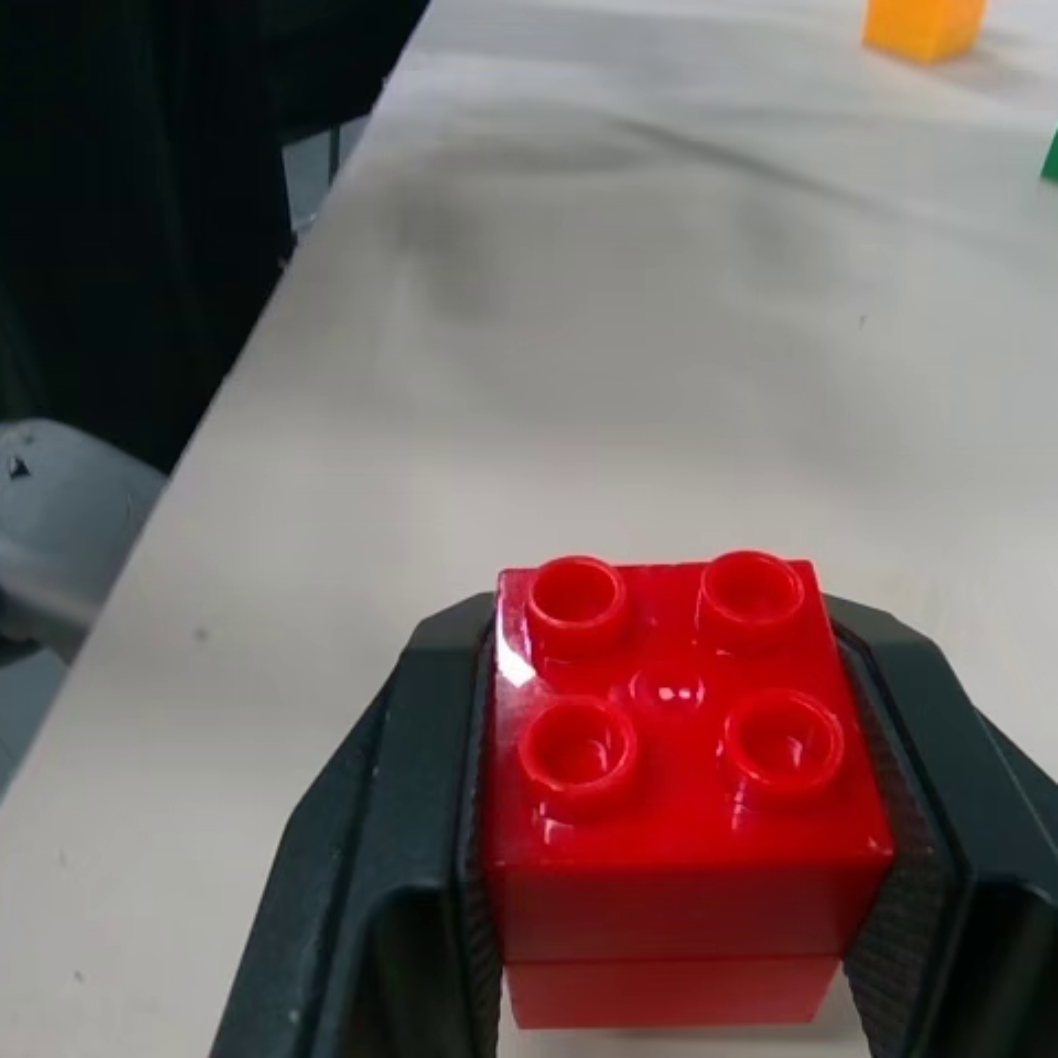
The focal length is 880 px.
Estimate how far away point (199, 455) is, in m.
0.17
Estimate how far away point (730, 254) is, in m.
0.22
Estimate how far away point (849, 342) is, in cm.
19.4
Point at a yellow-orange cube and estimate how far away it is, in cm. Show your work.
Pixel: (924, 31)
Endpoints: (865, 30), (977, 30)
Apparent span = 977 - 865 = 112 px
True span ≈ 4.0 cm
Distance = focal length * true span / apparent span = 880 * 4.0 / 112 = 31.4 cm
